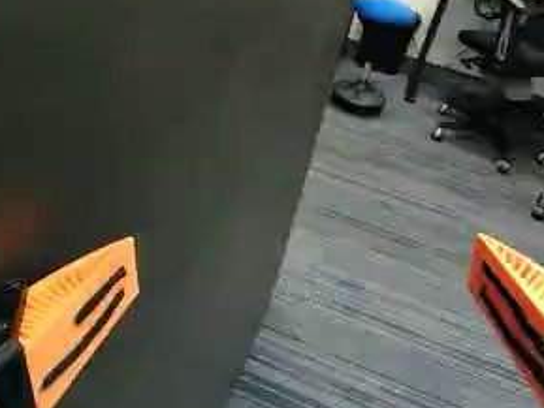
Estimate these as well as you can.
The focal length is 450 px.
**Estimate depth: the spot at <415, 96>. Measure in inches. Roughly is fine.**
approx. 107 in

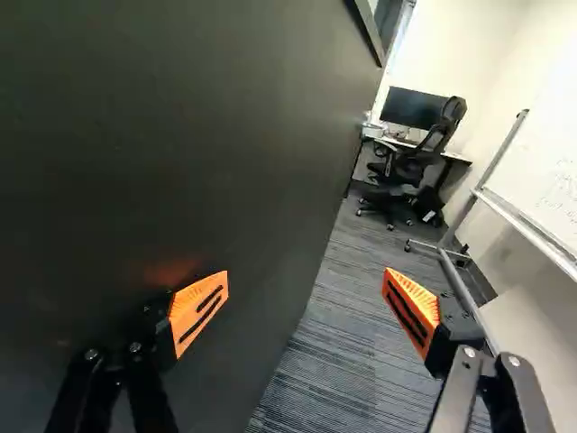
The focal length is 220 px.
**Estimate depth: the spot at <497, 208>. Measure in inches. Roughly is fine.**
approx. 51 in

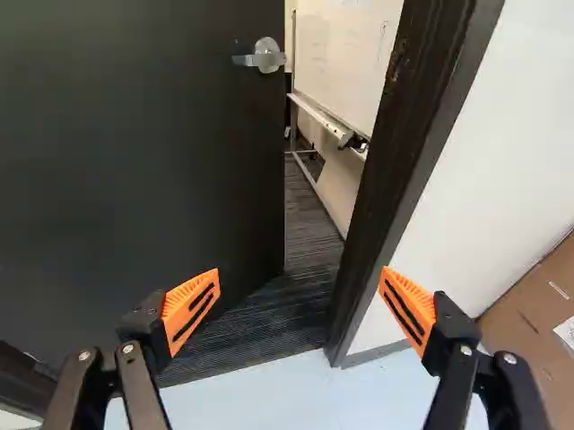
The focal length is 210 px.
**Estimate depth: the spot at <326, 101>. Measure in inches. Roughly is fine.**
approx. 52 in

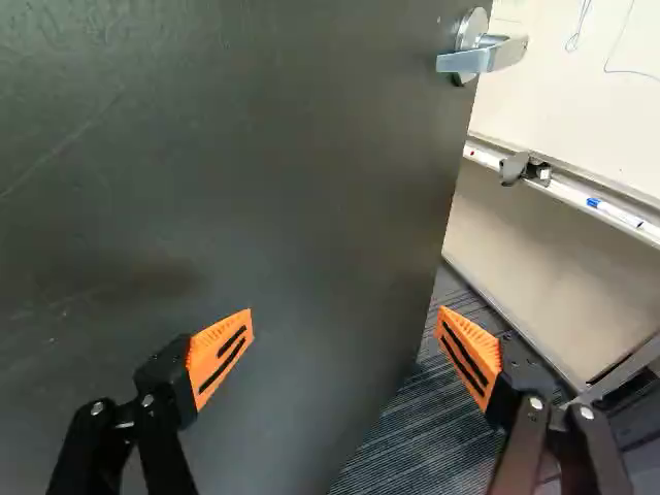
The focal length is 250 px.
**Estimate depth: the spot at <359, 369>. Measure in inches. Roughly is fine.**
approx. 21 in

